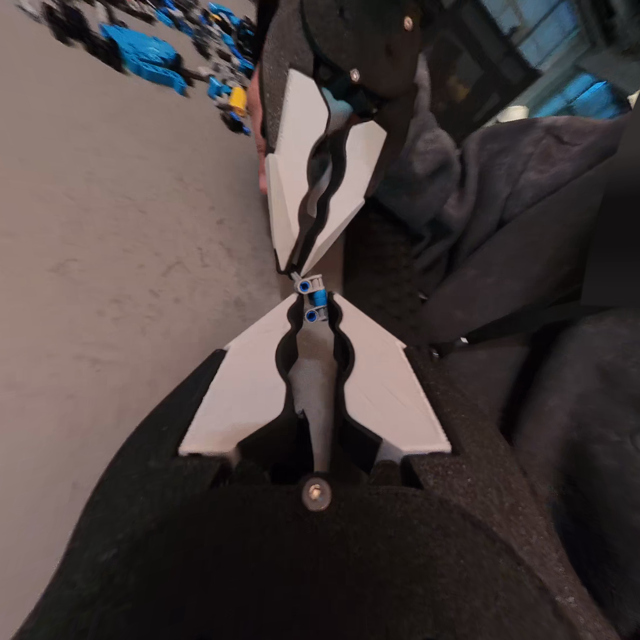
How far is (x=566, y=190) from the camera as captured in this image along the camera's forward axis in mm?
284

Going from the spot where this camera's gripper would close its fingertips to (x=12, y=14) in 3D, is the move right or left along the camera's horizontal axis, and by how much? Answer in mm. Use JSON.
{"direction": "left", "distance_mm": 196}

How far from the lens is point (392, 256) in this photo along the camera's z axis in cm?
29.8

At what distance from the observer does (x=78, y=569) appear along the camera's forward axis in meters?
0.045

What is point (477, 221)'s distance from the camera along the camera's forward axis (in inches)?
13.78

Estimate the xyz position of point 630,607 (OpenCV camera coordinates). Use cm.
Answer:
(21.4, 19.8, 18.5)

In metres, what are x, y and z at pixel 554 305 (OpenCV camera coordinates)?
(0.221, -0.013, 0.254)

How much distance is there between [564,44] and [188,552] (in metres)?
7.881

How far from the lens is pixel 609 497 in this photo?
20.3 cm

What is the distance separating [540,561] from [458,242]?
390mm

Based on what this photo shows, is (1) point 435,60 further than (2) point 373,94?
Yes

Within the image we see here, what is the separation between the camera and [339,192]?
162 millimetres

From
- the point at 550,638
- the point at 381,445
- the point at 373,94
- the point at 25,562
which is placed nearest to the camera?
the point at 550,638

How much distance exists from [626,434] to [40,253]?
396mm

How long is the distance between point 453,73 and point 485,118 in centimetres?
22.8

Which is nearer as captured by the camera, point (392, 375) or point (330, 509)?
point (330, 509)

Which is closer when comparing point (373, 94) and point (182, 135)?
point (373, 94)

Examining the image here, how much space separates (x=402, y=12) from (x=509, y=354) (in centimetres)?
29.1

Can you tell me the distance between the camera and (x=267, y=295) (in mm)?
196

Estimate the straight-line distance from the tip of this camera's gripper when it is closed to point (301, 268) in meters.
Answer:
0.031

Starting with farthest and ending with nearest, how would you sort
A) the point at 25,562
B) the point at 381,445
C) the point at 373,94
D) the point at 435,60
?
the point at 435,60 → the point at 373,94 → the point at 25,562 → the point at 381,445

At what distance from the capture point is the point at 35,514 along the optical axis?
0.307ft

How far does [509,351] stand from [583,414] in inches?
3.02

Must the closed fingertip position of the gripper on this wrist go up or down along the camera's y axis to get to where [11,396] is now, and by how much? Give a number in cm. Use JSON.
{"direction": "down", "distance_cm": 4.3}

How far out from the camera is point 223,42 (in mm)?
323

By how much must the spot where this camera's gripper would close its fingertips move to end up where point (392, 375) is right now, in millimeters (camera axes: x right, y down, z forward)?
(23, 32, -69)

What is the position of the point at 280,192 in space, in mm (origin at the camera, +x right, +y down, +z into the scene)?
(-22, -71, 150)
